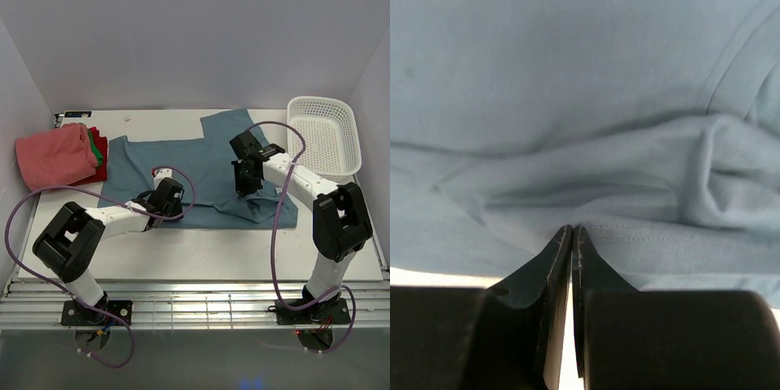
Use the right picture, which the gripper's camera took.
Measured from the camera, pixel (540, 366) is 6.4 centimetres away.
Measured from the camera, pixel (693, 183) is 18.3 centimetres away.
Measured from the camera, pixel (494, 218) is 20.0 centimetres away.
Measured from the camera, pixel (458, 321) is 3.1 centimetres away.
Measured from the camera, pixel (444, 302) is 3.3 centimetres away.
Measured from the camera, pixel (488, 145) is 19.4 centimetres away.
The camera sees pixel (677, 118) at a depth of 17.6 centimetres.
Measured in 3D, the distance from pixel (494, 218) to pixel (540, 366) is 14.5 centimetres.
